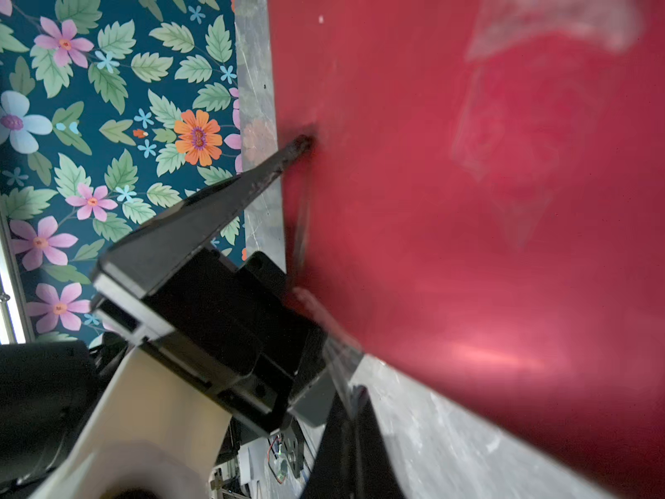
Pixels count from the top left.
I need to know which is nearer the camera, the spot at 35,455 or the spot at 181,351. spot at 181,351
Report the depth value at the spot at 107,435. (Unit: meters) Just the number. 0.087
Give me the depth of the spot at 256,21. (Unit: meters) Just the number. 0.396
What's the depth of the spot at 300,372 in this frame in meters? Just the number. 0.138
